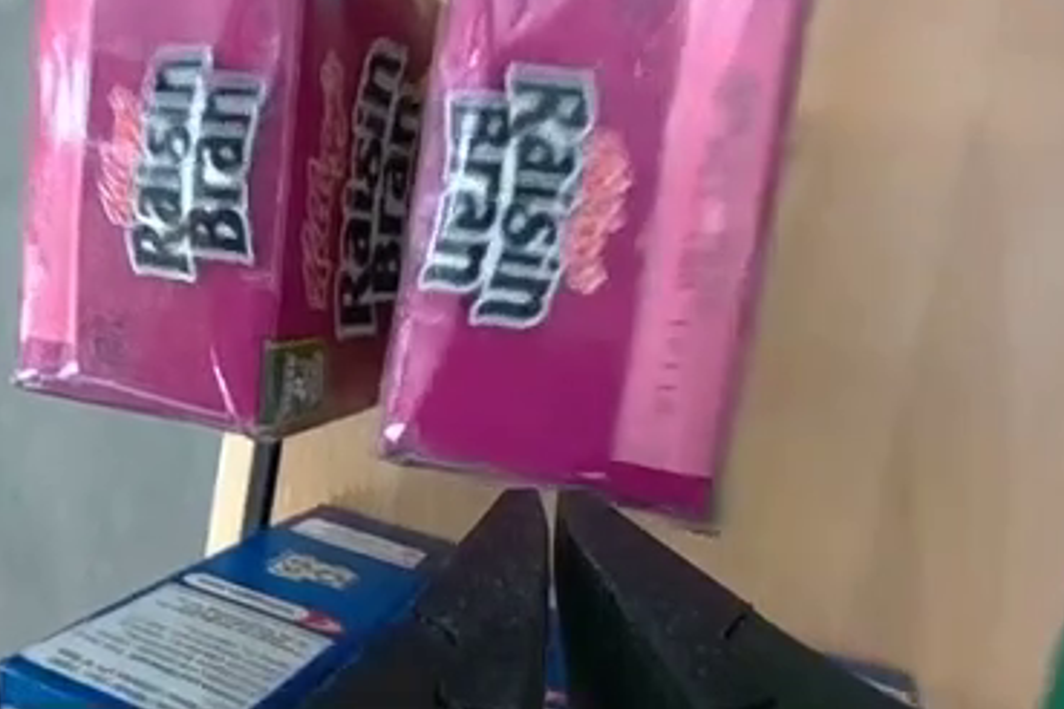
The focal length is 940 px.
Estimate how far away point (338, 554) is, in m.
0.219
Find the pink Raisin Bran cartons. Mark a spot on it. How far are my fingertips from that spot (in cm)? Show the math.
Where the fingertips would meet: pixel (550, 529), depth ≈ 11.0 cm
Pink Raisin Bran cartons: pixel (431, 203), depth ≈ 11.9 cm
Ahead = object depth - fingertip depth = 11.9 - 11.0 = 0.9 cm
Right of the fingertips ≈ -1.4 cm
Down from the fingertips ≈ -4.0 cm
Distance = √(ahead² + right² + down²) = √(0.9² + (-1.4)² + (-4.0)²) = 4.3 cm
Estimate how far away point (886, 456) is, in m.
0.212
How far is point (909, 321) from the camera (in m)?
0.209
